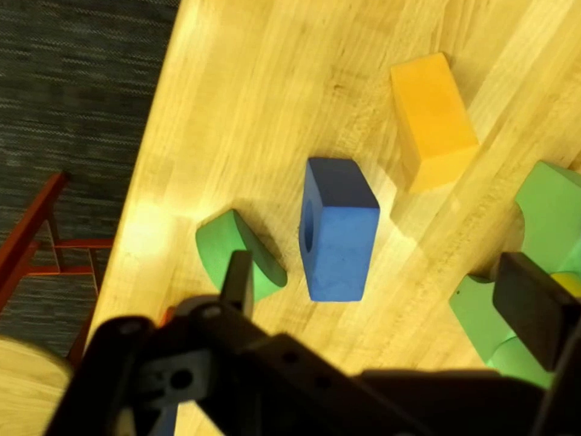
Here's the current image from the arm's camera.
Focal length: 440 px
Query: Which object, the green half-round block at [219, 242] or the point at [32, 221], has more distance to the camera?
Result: the point at [32, 221]
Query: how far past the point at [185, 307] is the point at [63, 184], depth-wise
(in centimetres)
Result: ~94.5 centimeters
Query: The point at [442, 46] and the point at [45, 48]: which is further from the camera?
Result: the point at [45, 48]
